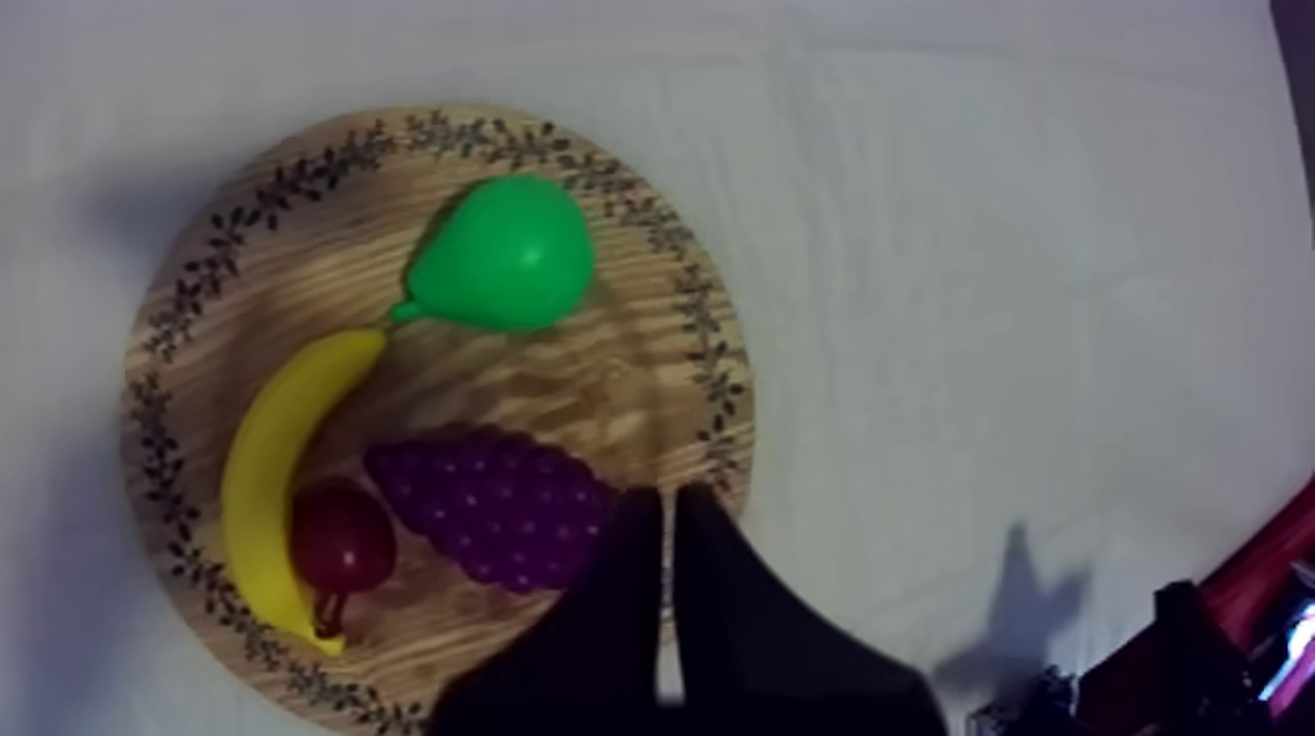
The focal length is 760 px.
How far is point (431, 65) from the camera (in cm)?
36.6
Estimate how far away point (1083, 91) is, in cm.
54.7
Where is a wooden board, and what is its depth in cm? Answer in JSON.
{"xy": [636, 374], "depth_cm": 40.9}
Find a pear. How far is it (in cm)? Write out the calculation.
Location: (503, 257)
Edge pixels: (489, 327), (504, 177)
Size in the image = sqrt((504 - 489)^2 + (327 - 177)^2) = 151 px
Actual size: about 7.0 cm
Depth = focal length * actual size / size in the image = 760 * 7.0 / 151 = 35.2 cm
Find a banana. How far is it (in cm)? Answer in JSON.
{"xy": [272, 466], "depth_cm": 30.9}
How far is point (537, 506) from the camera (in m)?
0.342
